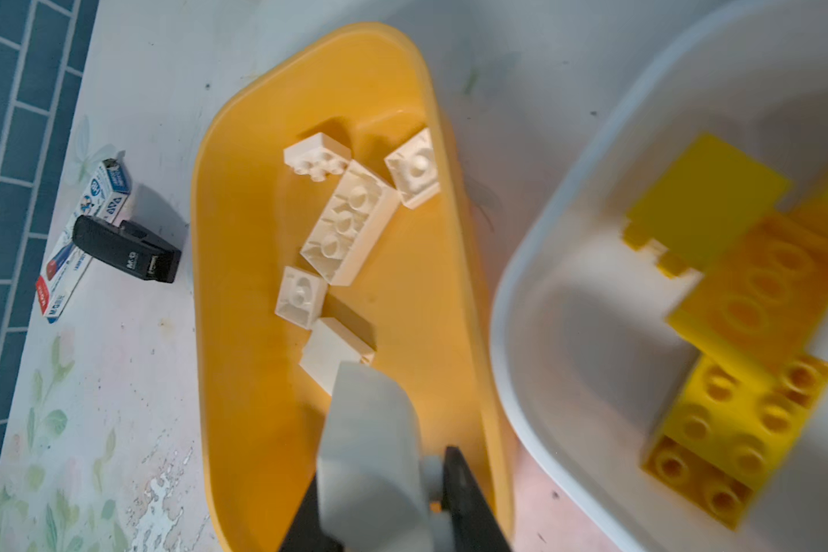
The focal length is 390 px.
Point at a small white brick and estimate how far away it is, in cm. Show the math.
Pixel: (334, 346)
Edges: (310, 376), (352, 333)
Size in pixels = sqrt((352 - 310)**2 + (376 - 333)**2) = 60 px
Physical size ~ 3.7 cm
Distance from the camera = focal length * physical size / size in pixels = 390 * 3.7 / 60 = 24.1 cm
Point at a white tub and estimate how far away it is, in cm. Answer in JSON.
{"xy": [786, 76], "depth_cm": 13.7}
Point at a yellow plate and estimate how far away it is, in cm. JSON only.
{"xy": [349, 90], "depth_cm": 22.9}
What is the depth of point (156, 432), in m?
0.34
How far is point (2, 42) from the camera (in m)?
0.46
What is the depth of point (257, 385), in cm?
24.1
